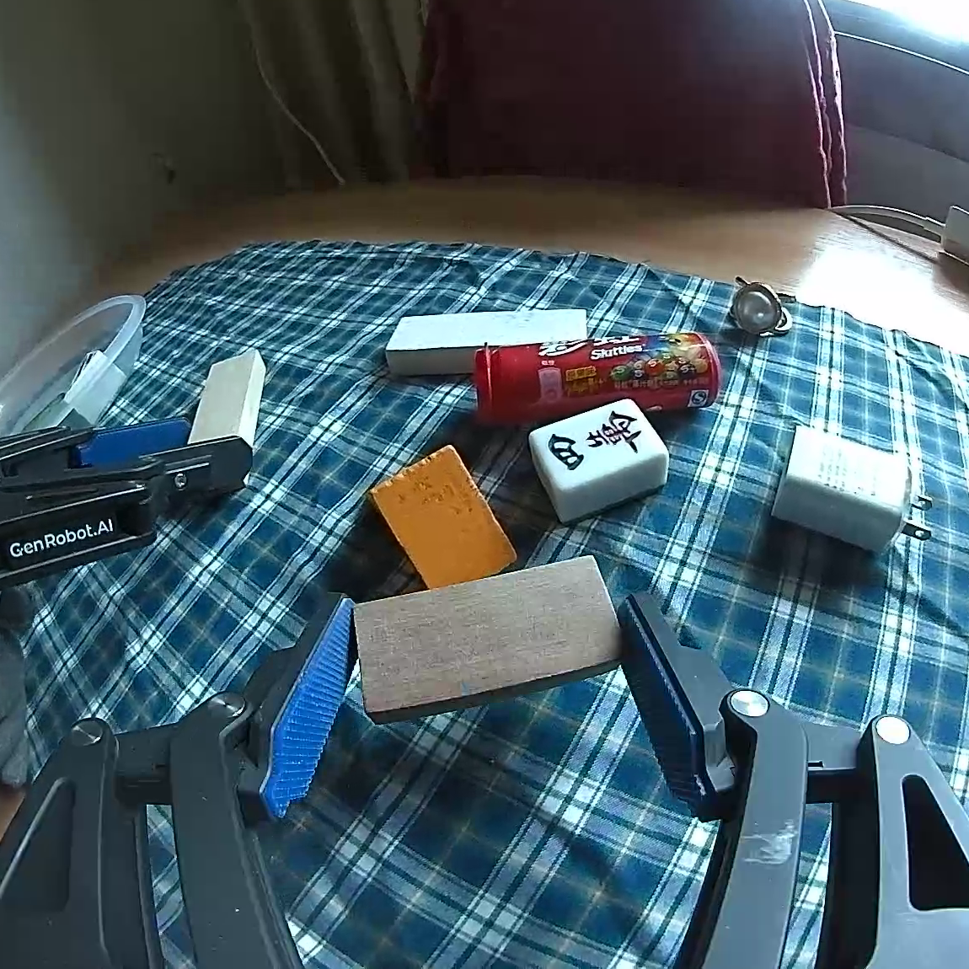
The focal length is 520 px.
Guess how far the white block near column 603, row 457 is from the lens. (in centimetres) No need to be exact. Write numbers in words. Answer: Sixteen centimetres.
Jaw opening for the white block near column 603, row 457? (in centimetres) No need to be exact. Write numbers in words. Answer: Four centimetres.
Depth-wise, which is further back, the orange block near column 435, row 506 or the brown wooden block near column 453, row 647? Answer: The orange block.
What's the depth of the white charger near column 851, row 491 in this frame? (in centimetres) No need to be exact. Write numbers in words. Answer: Thirteen centimetres.
